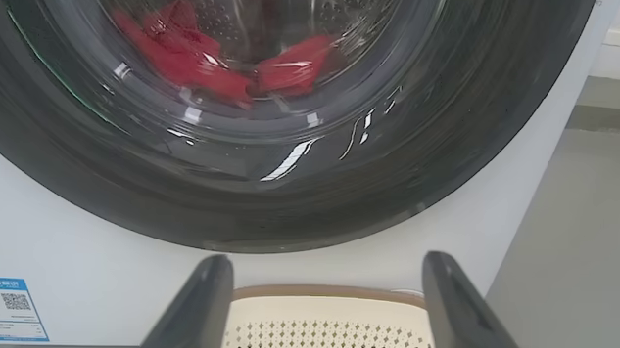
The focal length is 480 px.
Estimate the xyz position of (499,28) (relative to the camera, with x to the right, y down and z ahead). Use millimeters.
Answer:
(139, -106, 352)

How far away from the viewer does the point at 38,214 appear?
44.0 centimetres

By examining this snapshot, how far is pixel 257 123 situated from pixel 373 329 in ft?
0.854

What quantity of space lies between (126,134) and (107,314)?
22.6 cm

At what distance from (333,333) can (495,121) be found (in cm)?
28.7

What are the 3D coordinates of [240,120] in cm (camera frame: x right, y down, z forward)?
(-6.0, -4.6, 42.5)

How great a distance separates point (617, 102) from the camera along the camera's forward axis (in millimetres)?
1289

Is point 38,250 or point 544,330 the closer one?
point 38,250

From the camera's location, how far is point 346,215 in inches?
16.46

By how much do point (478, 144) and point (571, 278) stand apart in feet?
1.800

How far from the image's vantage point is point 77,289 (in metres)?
0.488

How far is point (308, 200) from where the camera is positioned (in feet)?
1.374

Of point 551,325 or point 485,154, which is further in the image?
point 551,325

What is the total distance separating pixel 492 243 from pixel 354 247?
13.4 cm

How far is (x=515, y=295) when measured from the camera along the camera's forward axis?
2.368 feet

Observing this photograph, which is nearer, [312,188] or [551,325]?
[312,188]

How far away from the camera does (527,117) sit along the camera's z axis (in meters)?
0.366

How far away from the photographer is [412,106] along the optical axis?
395 mm

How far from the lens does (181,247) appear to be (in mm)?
466

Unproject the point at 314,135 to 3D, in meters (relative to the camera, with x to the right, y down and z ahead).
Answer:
(0.005, -0.033, 0.420)

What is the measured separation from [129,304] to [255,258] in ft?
0.478
